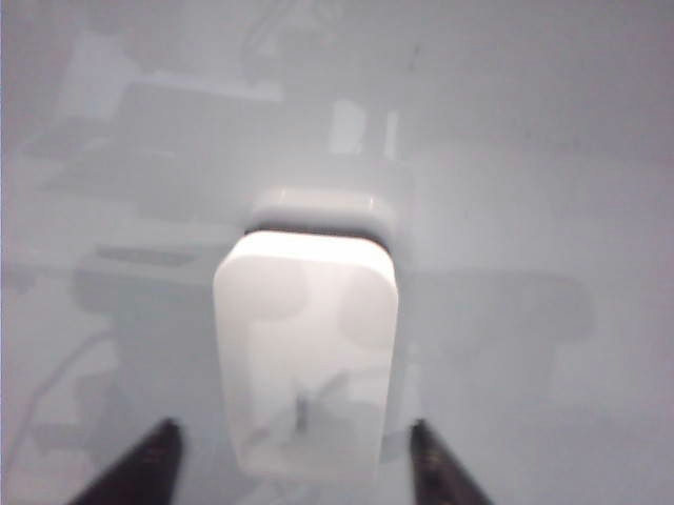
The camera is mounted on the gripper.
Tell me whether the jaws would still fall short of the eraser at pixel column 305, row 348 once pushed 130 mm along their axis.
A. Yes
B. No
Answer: B
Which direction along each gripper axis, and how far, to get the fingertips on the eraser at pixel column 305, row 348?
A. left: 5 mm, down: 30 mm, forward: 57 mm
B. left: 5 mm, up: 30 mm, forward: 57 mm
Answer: A
